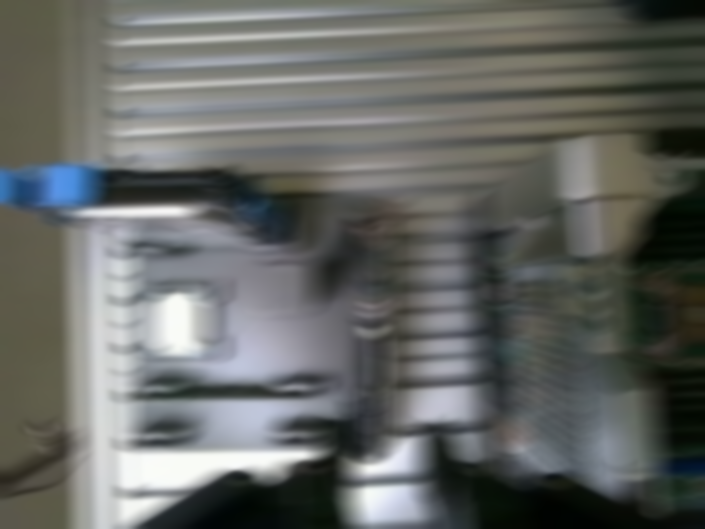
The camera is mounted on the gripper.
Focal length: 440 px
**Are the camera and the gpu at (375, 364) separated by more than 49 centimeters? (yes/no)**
No

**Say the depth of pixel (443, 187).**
37.0 centimeters

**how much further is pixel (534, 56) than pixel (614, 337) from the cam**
16.8 centimeters

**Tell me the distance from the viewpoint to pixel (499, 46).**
37.6 centimeters

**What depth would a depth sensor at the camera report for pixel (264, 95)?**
37.3 centimeters

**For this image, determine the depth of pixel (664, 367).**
34.0 centimeters

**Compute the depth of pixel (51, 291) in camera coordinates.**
122.6 centimeters

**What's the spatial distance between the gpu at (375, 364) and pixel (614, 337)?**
13.6 centimeters

